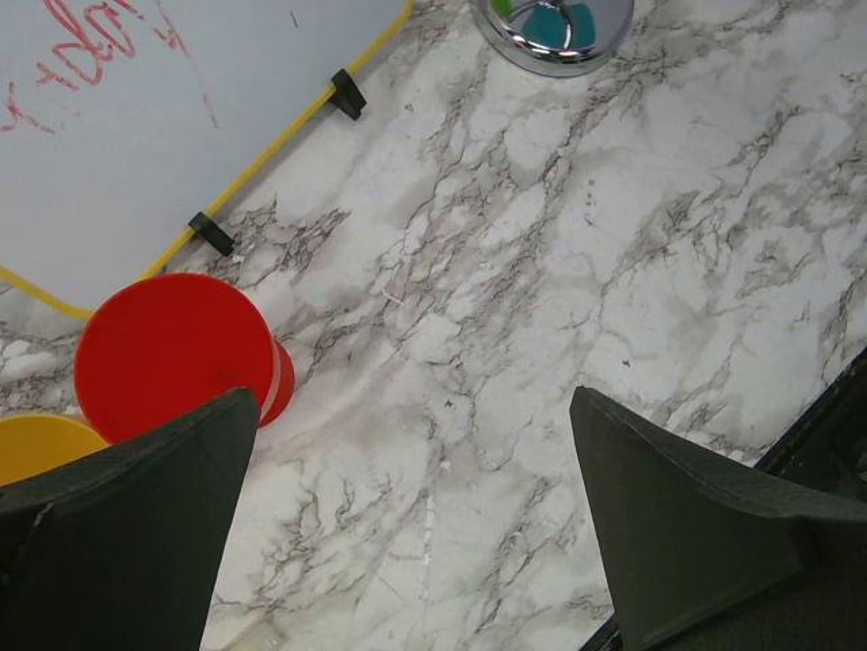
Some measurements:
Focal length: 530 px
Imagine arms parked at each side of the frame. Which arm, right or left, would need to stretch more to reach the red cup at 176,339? Right.
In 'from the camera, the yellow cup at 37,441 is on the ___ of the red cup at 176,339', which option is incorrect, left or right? Right.
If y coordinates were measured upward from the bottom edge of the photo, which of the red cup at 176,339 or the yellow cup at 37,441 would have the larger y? The red cup.
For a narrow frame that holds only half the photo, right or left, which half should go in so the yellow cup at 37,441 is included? Left.
